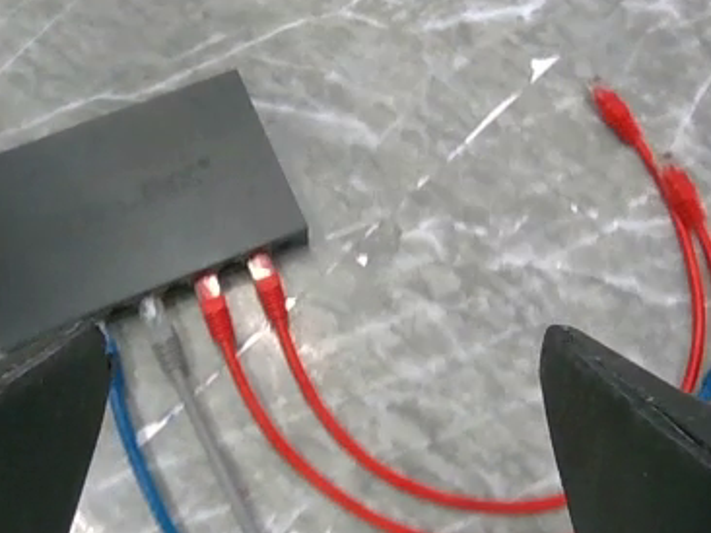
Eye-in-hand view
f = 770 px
sideways move needed to align with the red plug at (612, 107)?
About 15.3 cm to the right.

Suppose you drive the end effector forward by 10 cm. Would you still come up short of the red plug at (612, 107)?
Yep

